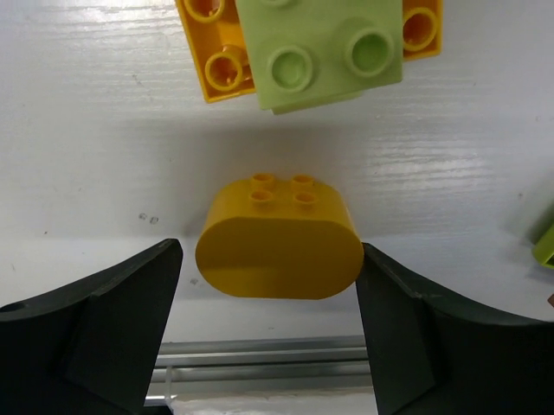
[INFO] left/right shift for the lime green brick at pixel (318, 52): Right: 14 millimetres
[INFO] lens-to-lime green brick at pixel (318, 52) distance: 68 millimetres
